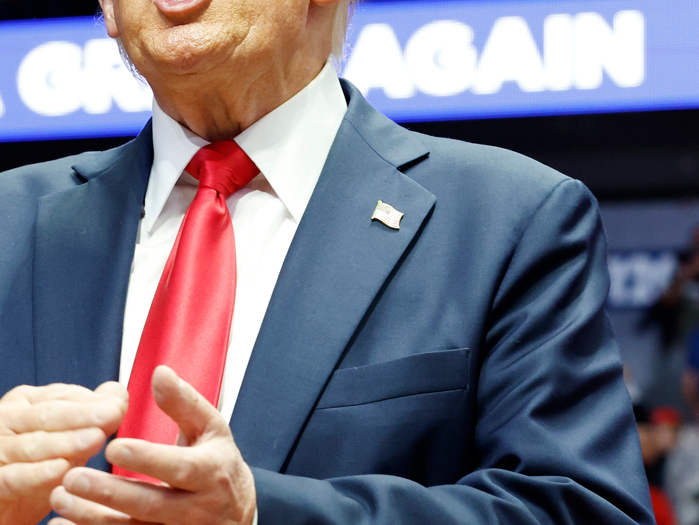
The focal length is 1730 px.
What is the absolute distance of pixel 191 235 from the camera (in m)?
1.57

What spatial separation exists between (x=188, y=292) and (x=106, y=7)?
396mm

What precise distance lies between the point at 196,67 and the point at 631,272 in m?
10.2

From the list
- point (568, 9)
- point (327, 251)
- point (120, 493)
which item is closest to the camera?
point (120, 493)

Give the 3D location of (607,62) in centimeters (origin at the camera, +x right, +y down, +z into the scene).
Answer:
(123, -96, 837)

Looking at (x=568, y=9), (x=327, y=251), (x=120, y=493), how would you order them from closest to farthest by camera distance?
1. (x=120, y=493)
2. (x=327, y=251)
3. (x=568, y=9)

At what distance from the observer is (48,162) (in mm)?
1701

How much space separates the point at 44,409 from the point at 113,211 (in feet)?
1.26

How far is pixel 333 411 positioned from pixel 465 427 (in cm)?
12

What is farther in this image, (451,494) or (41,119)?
(41,119)

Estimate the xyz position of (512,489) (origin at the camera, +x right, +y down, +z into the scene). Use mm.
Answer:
(129, 181, 1412)

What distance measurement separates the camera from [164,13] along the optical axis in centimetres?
159

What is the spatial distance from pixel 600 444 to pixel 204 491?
0.39 meters

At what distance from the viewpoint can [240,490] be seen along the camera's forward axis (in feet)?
4.18

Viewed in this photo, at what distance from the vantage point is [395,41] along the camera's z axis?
8508mm

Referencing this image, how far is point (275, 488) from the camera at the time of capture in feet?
4.30

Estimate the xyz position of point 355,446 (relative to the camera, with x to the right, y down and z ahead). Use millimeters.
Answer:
(5, 152, 1450)

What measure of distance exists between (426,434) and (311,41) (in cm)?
44

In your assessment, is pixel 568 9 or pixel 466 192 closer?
pixel 466 192

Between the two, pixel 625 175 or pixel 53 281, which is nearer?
pixel 53 281

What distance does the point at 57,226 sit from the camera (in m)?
1.64

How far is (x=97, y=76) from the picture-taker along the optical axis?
8747 millimetres

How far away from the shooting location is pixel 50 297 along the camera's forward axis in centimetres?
157
